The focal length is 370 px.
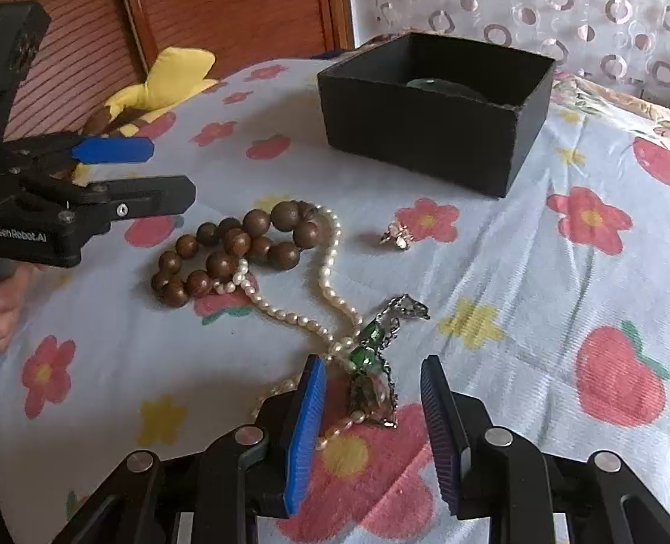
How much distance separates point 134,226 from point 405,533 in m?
0.243

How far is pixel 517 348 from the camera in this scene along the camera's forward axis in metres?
0.134

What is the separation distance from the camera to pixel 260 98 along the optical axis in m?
0.342

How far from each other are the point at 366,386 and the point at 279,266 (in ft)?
0.249

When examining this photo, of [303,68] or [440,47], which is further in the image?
[303,68]

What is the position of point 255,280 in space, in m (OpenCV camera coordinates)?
(-0.040, 0.004, 0.180)

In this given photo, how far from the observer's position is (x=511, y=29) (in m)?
1.464

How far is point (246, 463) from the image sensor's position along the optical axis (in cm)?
6.5

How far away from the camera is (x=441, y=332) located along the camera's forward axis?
14.5cm

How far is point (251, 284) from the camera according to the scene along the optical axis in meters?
0.176

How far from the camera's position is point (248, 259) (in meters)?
0.189

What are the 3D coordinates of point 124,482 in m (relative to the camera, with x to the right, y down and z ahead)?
(-0.043, 0.041, 0.055)

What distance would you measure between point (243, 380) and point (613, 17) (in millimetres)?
2082

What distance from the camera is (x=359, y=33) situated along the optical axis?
198.9 centimetres

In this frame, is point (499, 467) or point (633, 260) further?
point (633, 260)

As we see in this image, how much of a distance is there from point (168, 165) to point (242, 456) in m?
0.279

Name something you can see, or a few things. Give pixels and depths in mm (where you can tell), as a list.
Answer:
- brown wooden bead bracelet (237, 249)
- chain (371, 357)
- pearl necklace (289, 317)
- black open box (434, 112): 177 mm
- small gold earring (396, 236): 177 mm

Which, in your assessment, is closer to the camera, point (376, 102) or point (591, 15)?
point (376, 102)
